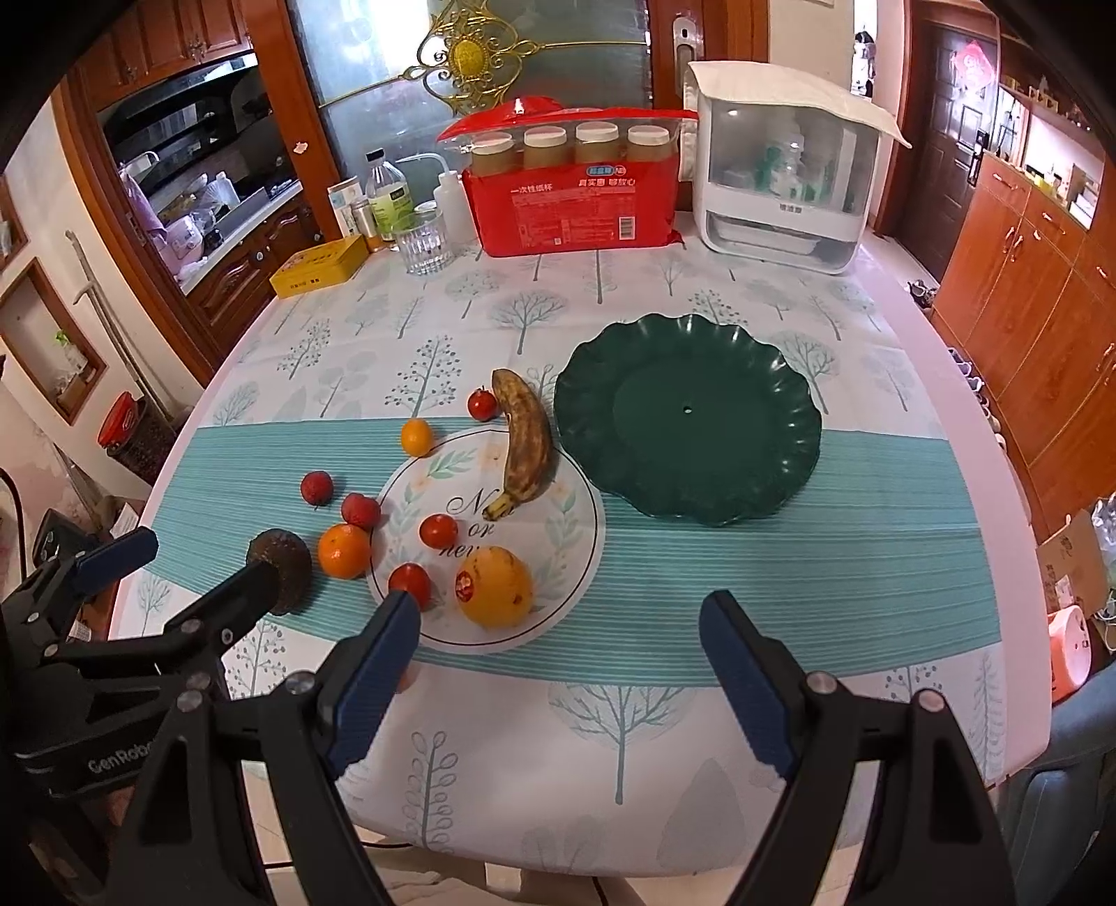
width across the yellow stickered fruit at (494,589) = 5 centimeters
